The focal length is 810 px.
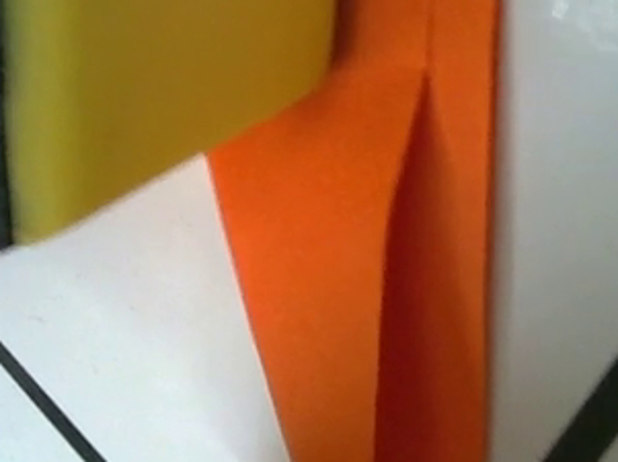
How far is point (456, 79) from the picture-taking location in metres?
0.081

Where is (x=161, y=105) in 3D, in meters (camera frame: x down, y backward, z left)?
(-0.011, -0.068, 0.013)

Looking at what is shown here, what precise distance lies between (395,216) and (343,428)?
25mm

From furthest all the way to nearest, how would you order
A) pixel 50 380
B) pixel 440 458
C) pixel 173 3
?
pixel 50 380
pixel 440 458
pixel 173 3

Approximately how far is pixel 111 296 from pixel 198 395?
0.020 m

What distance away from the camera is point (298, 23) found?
0.265 ft

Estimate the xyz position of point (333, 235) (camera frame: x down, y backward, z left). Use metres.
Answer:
(0.000, -0.091, -0.002)

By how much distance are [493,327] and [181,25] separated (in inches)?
1.67

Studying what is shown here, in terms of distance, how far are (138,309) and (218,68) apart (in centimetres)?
5.1

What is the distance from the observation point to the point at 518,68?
0.079m

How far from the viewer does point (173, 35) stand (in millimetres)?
67

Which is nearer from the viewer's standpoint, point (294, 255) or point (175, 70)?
point (175, 70)

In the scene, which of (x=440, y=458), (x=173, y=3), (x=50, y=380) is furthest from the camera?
(x=50, y=380)

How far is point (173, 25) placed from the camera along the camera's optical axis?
0.067 meters

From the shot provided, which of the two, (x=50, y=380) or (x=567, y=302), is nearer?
(x=567, y=302)

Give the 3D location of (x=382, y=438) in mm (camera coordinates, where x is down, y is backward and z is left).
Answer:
(23, -91, -8)

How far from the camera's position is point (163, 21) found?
6.6 centimetres

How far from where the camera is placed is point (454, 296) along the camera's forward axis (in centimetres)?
8.4

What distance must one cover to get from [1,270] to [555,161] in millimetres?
93

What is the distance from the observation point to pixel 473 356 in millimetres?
84

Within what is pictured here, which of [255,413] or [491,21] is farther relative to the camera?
[255,413]

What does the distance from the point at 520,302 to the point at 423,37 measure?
2.8cm

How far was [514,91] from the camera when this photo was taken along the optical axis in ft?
0.262
